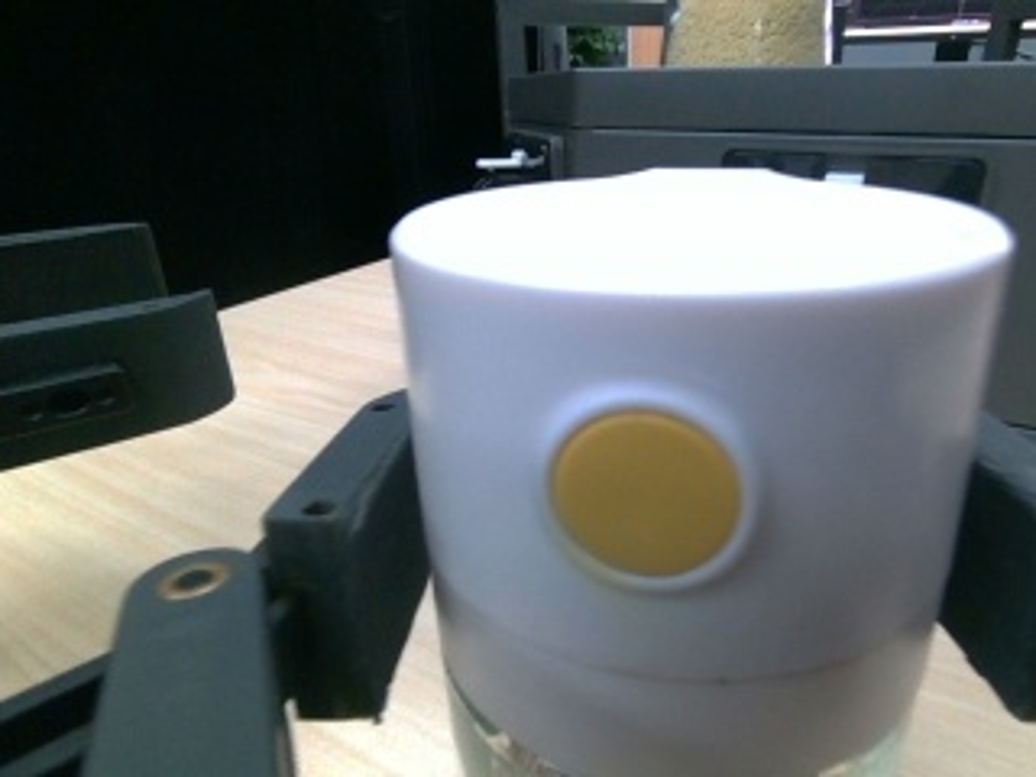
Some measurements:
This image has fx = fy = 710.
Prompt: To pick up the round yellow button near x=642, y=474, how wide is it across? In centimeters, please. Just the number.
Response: 1.5

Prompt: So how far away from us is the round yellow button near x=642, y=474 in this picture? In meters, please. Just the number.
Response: 0.057

